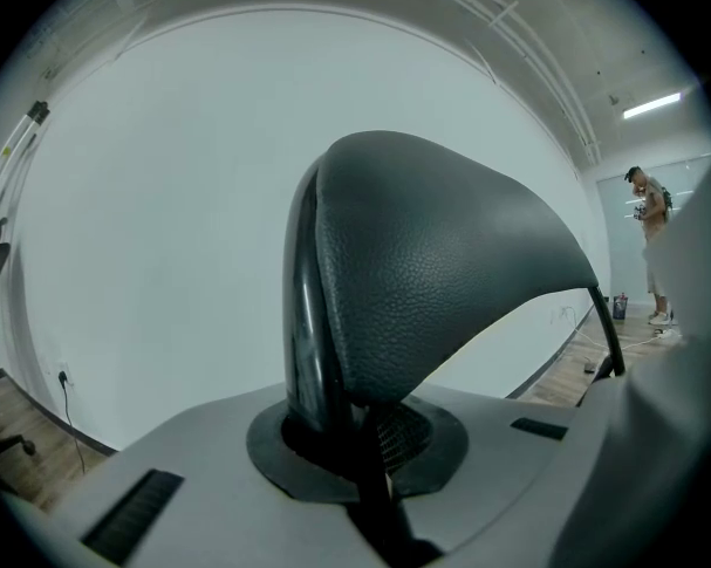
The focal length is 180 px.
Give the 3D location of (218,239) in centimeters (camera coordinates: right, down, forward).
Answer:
(-26.4, -8.7, 28.4)

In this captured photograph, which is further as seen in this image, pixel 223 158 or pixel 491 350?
pixel 491 350

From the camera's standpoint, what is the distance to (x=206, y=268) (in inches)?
10.93

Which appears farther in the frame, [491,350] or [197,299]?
[491,350]

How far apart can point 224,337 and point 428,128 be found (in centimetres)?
77.1

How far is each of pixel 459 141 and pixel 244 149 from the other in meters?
0.656

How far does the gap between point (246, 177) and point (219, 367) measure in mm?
391

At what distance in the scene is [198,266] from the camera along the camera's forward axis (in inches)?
10.74

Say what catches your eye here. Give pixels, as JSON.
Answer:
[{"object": "black frame tube", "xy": [303, 328]}, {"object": "person", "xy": [654, 210]}, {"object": "padded backrest", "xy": [444, 258]}]

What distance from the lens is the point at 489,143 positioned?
20.15 inches

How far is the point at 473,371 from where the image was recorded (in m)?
0.415

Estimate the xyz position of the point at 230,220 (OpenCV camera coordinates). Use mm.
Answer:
(-243, -124, 290)

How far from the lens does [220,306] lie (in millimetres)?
285

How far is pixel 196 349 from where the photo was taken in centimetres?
26.9

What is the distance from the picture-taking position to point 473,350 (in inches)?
16.19

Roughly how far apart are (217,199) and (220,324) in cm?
25.0

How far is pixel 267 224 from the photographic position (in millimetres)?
313
